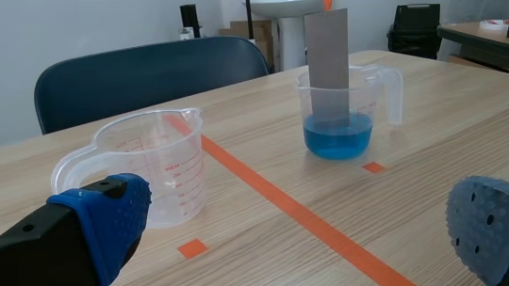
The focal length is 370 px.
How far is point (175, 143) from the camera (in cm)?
28.8
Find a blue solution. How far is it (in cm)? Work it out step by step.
Location: (338, 138)
Opposite edges: (305, 139), (371, 135)
Apparent size = sqrt((371 - 305)^2 + (139 - 135)^2) = 66 px
Actual size: about 7.4 cm
Depth = focal length * actual size / apparent size = 370 * 7.4 / 66 = 41.5 cm
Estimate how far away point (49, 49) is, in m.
1.636
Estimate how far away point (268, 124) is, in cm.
53.1
